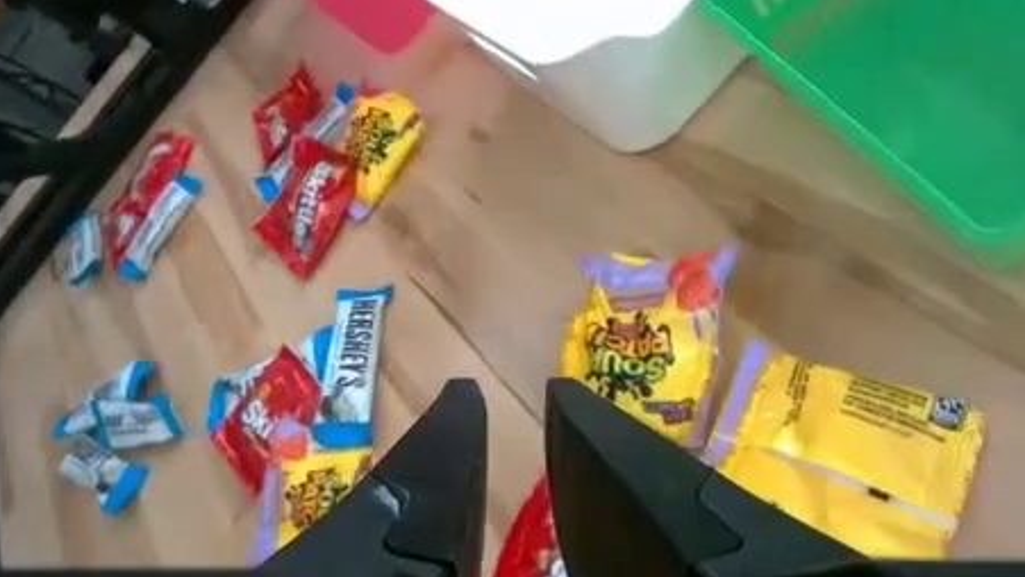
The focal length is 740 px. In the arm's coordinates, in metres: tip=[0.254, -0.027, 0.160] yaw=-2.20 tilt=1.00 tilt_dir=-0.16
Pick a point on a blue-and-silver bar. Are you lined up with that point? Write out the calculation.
Blue-and-silver bar: at (355, 344)
Spot straight below the gripper: (797, 558)
Error right in the picture ≈ -0.181 m
Error up in the picture ≈ 0.112 m
Picture right, in the arm's axes = (cos(yaw), sin(yaw)) = (cos(-2.20), sin(-2.20)) = (-0.589, -0.808)
Picture up, in the arm's axes = (-sin(yaw), cos(yaw)) = (0.808, -0.589)
Move = error right * picture right + error up * picture up = -0.181 * (-0.589, -0.808) + 0.112 * (0.808, -0.589) = (0.197, 0.080) m
Goal = tip + move = (0.254, -0.027) + (0.197, 0.080) = (0.451, 0.053) m
Distance to move = sqrt(0.197^2 + 0.080^2) = 0.213 m
Lined up (within 0.02 m)? 0.213 >= 0.02, so no
